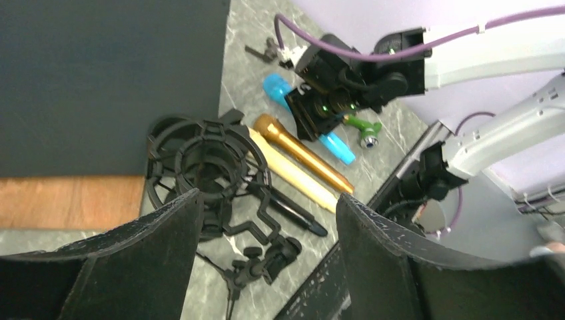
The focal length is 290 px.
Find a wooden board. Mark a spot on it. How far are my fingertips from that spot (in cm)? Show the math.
Where the fingertips would meet: at (269, 195), depth ≈ 14.9 cm
Wooden board: at (69, 203), depth ≈ 40.9 cm
Ahead = object depth − fingertip depth = 40.9 − 14.9 = 26.0 cm
Right of the fingertips ≈ -29.9 cm
Down from the fingertips ≈ 4.2 cm
Distance = √(ahead² + right² + down²) = √(26.0² + (-29.9)² + 4.2²) = 39.8 cm
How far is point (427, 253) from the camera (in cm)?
7.3
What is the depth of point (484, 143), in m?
0.441
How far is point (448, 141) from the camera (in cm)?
50.0
